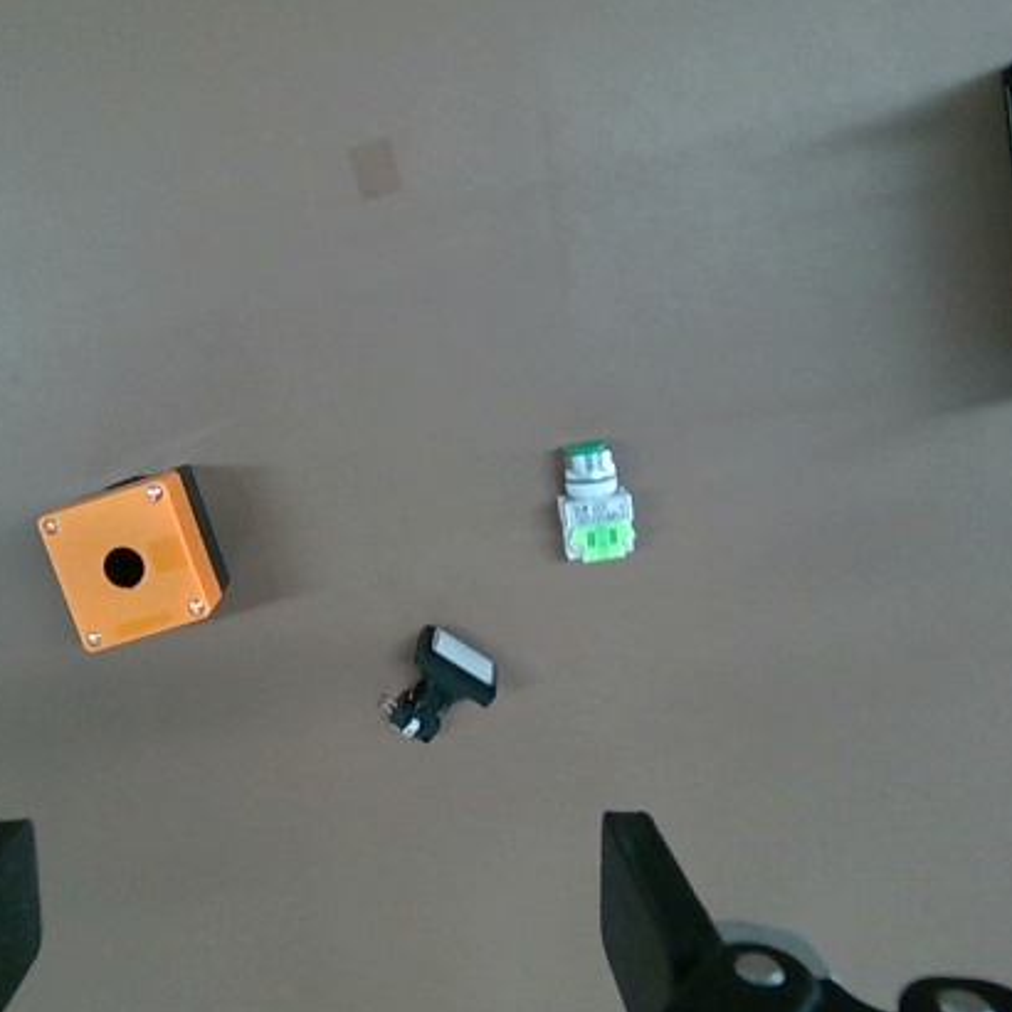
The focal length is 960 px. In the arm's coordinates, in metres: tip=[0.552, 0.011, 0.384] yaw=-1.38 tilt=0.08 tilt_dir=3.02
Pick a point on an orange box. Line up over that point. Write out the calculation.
Orange box: pixel (134, 551)
Where the gripper would land: (384, 474)
Offset right in the image ≈ -0.128 m
Offset up in the image ≈ -0.028 m
Image right, in the arm's axes = (cos(yaw), sin(yaw)) = (cos(-1.38), sin(-1.38)) = (0.190, -0.982)
Image up, in the arm's axes = (-sin(yaw), cos(yaw)) = (0.982, 0.190)
Move = offset right × image right + offset up × image up = -0.128 × (0.190, -0.982) + (-0.028) × (0.982, 0.190) = (-0.052, 0.120) m
Target = tip + move = (0.552, 0.011) + (-0.052, 0.120) = (0.500, 0.131) m
Length of the move = √((-0.052)² + 0.120²) = 0.131 m
Already lined up (within 0.02 m)? 0.131 ≥ 0.02, so no
